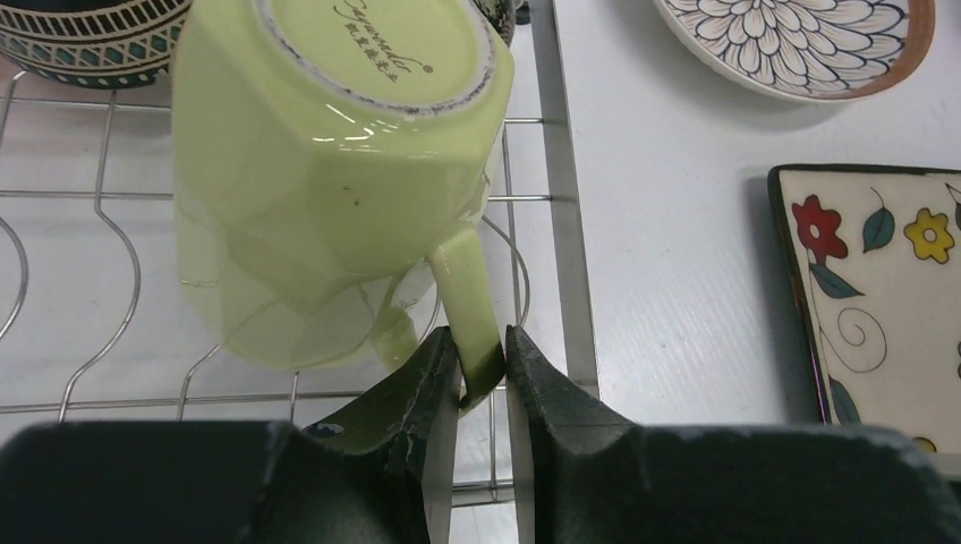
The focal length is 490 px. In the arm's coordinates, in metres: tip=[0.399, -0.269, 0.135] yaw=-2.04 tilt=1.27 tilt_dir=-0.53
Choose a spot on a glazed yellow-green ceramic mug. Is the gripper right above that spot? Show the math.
Glazed yellow-green ceramic mug: at (330, 170)
Going straight down, the gripper lands at: (482, 337)
Offset right in the image ≈ -0.039 m
Offset up in the image ≈ 0.011 m
Image right, in the arm's axes = (cos(yaw), sin(yaw)) = (cos(-2.04), sin(-2.04)) = (-0.452, -0.892)
Image up, in the arm's axes = (-sin(yaw), cos(yaw)) = (0.892, -0.452)
Move = offset right × image right + offset up × image up = -0.039 × (-0.452, -0.892) + 0.011 × (0.892, -0.452) = (0.027, 0.030) m
Target = tip + move = (0.399, -0.269) + (0.027, 0.030) = (0.426, -0.239) m
Length of the move = √(0.027² + 0.030²) = 0.040 m
Lined up (within 0.02 m)? 0.040 ≥ 0.02, so no
